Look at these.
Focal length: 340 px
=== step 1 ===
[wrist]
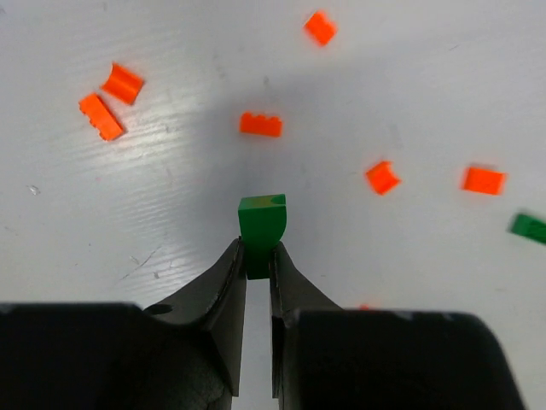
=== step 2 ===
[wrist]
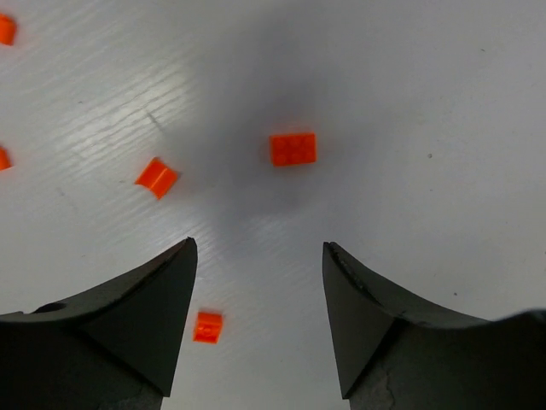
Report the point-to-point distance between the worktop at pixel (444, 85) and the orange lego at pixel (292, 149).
9.7cm
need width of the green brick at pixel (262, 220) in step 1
1.6cm
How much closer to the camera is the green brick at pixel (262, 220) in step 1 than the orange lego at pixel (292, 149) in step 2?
5.2cm
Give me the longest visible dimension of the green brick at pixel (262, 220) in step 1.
3.5cm
